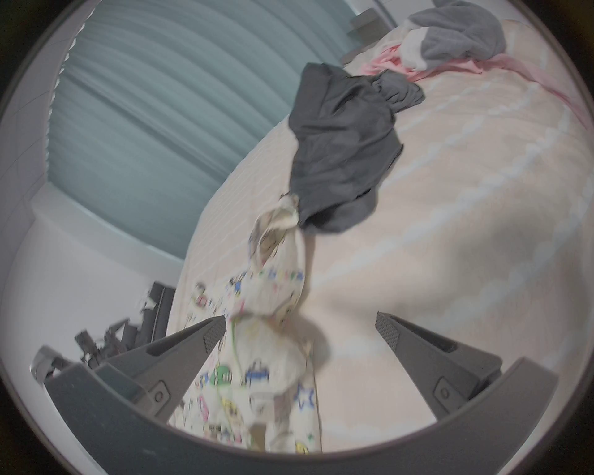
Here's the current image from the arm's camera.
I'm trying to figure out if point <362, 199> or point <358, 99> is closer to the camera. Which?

Point <362, 199>.

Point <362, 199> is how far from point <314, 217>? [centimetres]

6.0 centimeters.

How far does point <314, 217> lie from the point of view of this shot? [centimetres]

19.2 centimeters.

